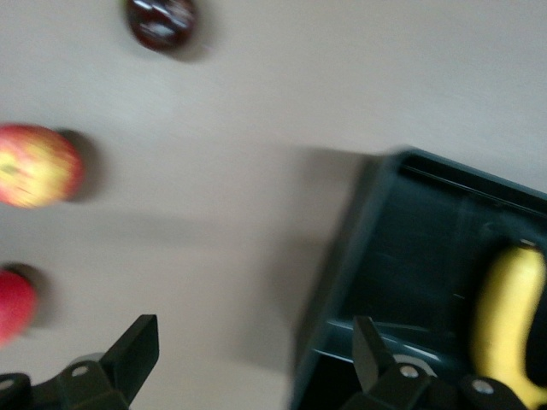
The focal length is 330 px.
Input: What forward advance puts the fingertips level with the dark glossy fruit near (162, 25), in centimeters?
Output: Ignoring sideways offset, the dark glossy fruit near (162, 25) is ahead of the fingertips along the approach axis by 10.6 centimeters.
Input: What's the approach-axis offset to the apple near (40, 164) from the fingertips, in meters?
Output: The approach depth from the fingertips to the apple near (40, 164) is about 0.111 meters.
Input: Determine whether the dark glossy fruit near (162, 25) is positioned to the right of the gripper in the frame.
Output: No
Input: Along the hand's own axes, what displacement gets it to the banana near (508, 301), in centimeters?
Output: The fingertips will meet the banana near (508, 301) after a gripper-frame move of 23.0 centimeters to the right, 3.8 centimeters down and 14.5 centimeters forward.
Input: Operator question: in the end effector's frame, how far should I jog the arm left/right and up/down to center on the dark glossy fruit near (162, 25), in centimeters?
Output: To line the gripper up with the dark glossy fruit near (162, 25) in its own frame, it should move 7.7 centimeters to the left and 19.5 centimeters up.
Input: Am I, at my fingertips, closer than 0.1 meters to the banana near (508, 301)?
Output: No
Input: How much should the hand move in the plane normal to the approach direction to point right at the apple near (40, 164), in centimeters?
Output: To line the gripper up with the apple near (40, 164) in its own frame, it should move 18.2 centimeters to the left and 8.9 centimeters up.
